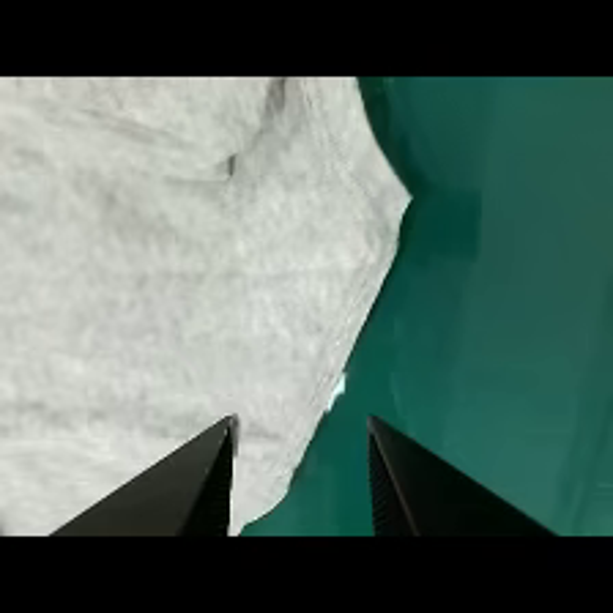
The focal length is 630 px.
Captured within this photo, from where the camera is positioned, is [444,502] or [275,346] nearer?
[444,502]

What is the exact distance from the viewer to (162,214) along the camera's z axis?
0.878 ft

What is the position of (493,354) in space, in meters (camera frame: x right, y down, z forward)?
(0.101, 0.006, 0.278)

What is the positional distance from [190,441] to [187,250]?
5.52 inches

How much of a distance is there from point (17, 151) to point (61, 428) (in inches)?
5.23

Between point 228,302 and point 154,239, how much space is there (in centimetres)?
4.2

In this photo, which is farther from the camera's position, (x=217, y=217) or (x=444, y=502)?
(x=217, y=217)

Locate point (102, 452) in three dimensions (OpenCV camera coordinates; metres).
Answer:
(-0.083, 0.057, 0.317)

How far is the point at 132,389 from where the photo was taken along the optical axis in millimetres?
301

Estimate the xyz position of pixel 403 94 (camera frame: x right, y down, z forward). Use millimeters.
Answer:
(53, -96, 244)

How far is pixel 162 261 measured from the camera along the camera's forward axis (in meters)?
0.276

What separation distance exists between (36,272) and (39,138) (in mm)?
59

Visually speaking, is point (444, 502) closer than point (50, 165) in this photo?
Yes

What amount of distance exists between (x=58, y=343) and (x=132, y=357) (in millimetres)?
36

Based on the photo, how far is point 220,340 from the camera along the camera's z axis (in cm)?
28.7

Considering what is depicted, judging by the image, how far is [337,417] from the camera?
0.984ft

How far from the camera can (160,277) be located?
27.9 centimetres

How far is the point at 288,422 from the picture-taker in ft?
0.992

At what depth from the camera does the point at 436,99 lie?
244 mm

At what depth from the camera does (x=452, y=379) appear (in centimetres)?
28.5

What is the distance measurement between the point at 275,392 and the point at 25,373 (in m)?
0.121
